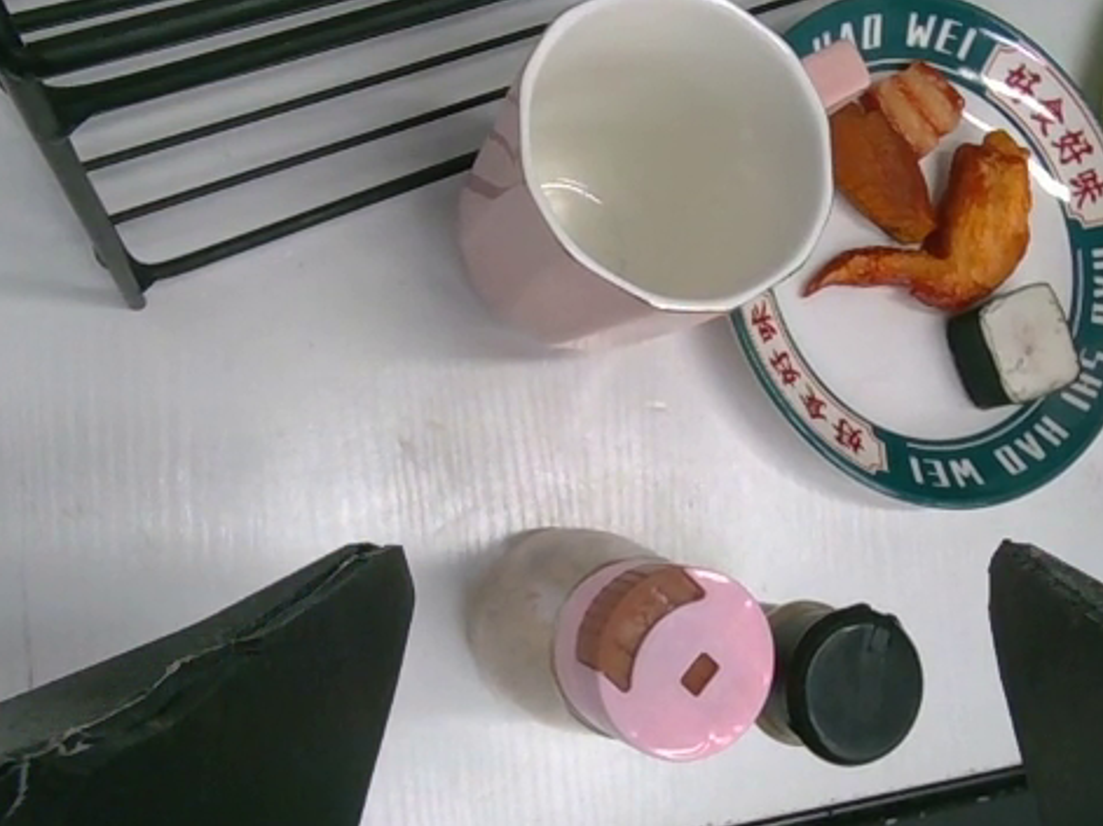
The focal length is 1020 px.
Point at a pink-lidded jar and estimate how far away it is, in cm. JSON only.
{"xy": [619, 637], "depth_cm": 23.9}
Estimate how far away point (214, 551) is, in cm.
29.8
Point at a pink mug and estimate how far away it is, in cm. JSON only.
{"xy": [652, 186], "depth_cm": 31.6}
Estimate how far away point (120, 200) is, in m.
0.293
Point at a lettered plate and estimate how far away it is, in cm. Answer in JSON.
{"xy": [846, 345], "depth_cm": 38.4}
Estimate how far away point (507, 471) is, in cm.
33.5
